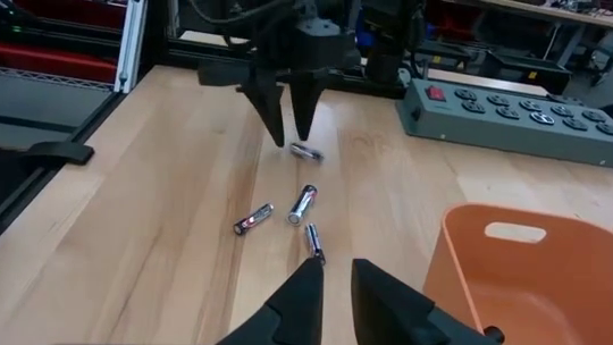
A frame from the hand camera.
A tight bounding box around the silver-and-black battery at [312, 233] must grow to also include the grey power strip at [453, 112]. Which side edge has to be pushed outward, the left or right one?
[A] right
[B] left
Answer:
[A] right
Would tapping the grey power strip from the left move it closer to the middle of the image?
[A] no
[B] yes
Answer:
[A] no
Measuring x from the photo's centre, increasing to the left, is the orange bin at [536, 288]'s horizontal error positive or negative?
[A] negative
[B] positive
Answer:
[A] negative
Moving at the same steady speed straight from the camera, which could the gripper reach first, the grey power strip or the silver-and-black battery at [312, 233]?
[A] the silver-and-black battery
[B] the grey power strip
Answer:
[A] the silver-and-black battery
